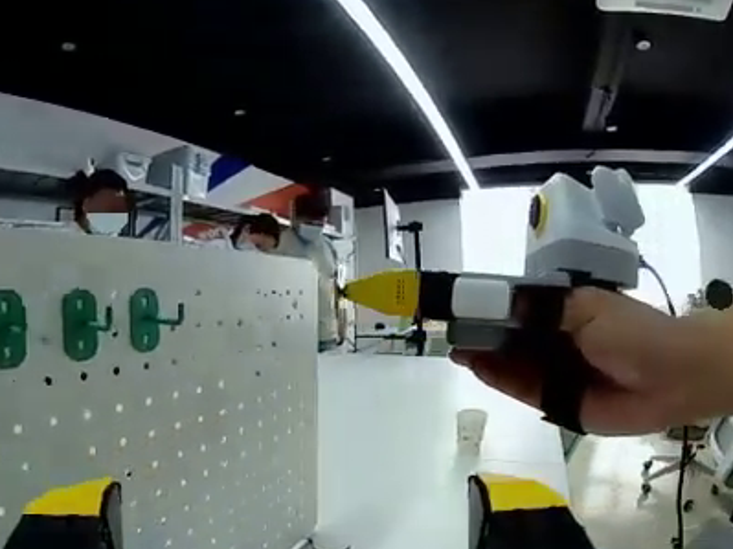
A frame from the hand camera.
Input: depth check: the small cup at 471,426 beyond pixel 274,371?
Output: yes
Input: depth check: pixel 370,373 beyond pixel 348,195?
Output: no
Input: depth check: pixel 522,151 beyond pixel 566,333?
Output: yes
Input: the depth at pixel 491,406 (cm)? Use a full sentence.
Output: Pixel 491,406 appears at a camera distance of 105.6 centimeters.
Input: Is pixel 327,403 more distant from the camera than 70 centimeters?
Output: yes
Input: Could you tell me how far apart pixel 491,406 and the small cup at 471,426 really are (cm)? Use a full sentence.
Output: The real-world distance between pixel 491,406 and the small cup at 471,426 is approximately 35.7 centimeters.
